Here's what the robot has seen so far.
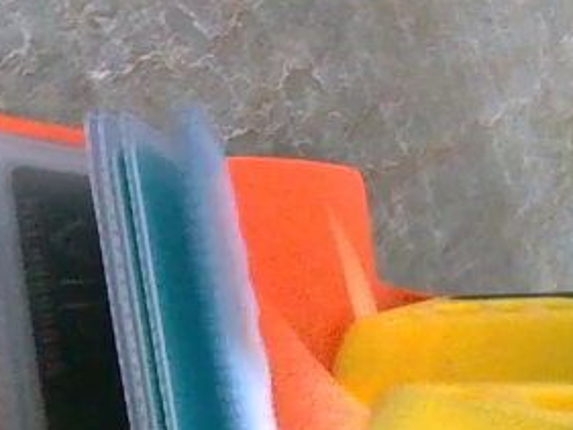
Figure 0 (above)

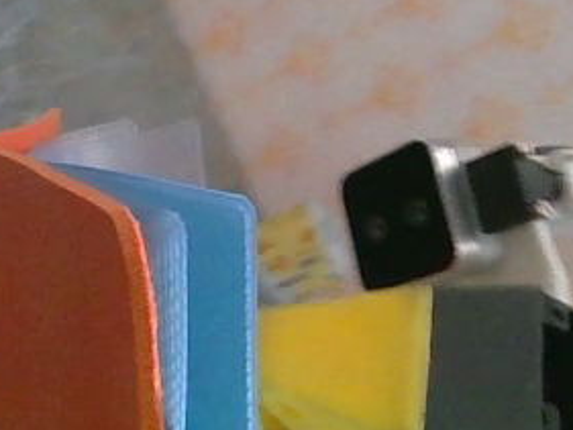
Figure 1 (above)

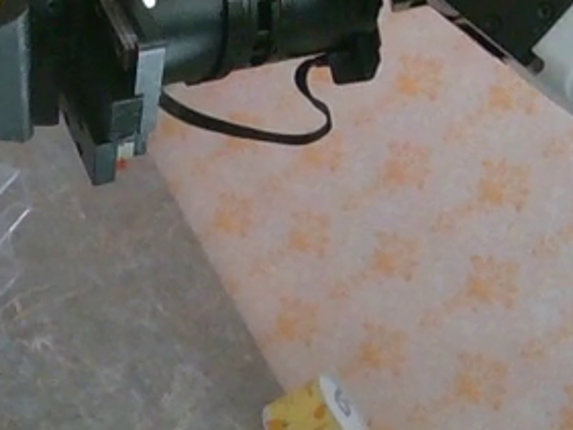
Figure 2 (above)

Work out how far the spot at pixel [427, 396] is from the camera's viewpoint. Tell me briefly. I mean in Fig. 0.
13.4cm from the camera.

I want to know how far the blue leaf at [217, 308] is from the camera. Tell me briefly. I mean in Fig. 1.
The camera is 12.0cm from the blue leaf at [217, 308].

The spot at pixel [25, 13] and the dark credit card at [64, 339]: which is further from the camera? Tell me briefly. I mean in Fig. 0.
The spot at pixel [25, 13] is the more distant one.

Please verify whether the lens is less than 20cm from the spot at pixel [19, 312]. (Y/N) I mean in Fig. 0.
Y

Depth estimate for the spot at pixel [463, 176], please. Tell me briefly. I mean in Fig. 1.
Estimated at 24.6cm.

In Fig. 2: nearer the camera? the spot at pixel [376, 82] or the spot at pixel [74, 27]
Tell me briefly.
Closer: the spot at pixel [74, 27]

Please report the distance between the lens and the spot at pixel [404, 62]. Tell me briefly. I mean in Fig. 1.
Its depth is about 78.8cm.

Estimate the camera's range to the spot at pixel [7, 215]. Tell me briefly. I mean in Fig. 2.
Somewhere near 37.9cm.

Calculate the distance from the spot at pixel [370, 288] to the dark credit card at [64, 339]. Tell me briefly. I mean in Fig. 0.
Straight line: 10.6cm.

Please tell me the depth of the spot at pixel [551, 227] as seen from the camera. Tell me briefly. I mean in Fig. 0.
About 36.8cm.

